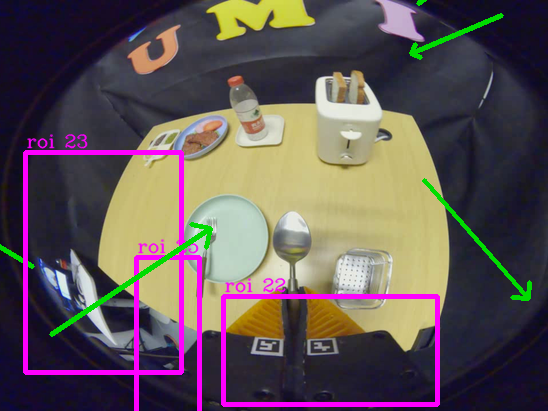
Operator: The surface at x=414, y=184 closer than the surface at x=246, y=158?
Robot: Yes.
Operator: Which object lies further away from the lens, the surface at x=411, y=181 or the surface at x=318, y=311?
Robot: The surface at x=411, y=181, it's more distant.
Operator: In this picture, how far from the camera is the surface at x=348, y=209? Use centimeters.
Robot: Depth: 36.5 cm.
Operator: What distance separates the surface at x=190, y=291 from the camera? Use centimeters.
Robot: I'd estimate 35.4 cm.
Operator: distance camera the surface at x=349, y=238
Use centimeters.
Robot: Maybe 34.0 cm.
